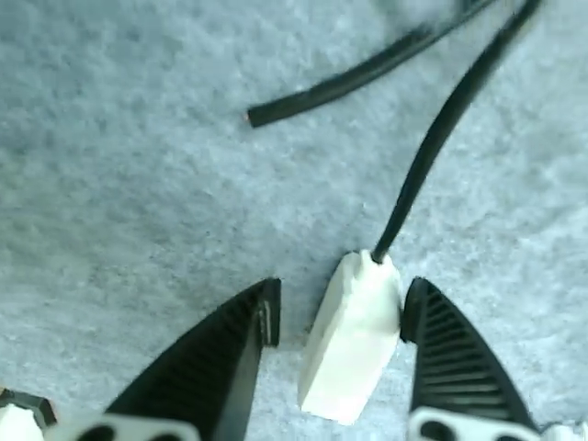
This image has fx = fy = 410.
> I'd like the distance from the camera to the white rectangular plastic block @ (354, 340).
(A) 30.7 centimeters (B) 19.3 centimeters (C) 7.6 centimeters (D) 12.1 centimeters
(D)
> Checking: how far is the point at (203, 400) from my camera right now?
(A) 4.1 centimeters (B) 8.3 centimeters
(B)
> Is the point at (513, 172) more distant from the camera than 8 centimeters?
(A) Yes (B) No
(A)
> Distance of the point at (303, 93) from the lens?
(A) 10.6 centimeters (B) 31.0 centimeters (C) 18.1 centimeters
(A)
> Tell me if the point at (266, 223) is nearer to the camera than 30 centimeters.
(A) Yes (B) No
(A)
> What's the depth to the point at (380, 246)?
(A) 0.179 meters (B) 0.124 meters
(B)
